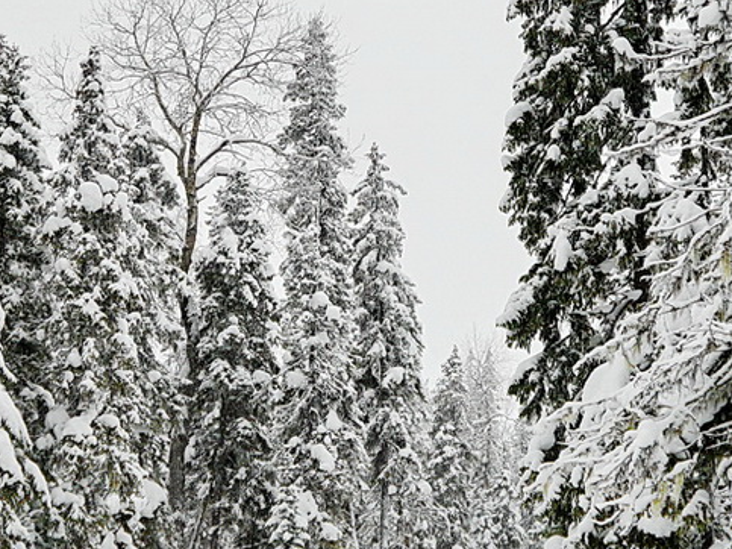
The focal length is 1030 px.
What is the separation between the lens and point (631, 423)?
10739 mm

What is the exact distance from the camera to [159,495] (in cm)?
2548

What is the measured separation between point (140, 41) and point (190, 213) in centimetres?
486

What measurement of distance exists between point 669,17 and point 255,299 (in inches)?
911

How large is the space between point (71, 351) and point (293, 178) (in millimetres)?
12356

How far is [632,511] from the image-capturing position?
1075 cm

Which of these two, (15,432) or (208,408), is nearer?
(15,432)

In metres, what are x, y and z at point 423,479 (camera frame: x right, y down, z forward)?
(2.72, 9.64, 50.86)

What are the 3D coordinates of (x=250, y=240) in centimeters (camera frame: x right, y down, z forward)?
(-398, -126, 3531)

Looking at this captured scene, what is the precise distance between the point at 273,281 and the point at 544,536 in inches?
941

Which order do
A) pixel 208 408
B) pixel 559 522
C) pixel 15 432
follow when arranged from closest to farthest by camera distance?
1. pixel 559 522
2. pixel 15 432
3. pixel 208 408

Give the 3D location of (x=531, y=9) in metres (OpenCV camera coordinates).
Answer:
(2.63, -4.24, 16.02)

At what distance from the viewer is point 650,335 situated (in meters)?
11.0

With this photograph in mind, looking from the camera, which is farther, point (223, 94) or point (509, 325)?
point (223, 94)

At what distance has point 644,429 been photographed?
1011 centimetres

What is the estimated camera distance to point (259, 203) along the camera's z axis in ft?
113

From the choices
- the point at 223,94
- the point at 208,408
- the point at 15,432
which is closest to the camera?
the point at 15,432

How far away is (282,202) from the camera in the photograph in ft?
96.2

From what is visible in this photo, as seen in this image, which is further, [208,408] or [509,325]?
[208,408]

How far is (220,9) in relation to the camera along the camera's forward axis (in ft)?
88.0

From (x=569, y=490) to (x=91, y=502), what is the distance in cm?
1188

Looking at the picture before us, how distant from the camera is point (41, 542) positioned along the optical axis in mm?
21581

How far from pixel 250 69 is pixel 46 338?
9329 millimetres
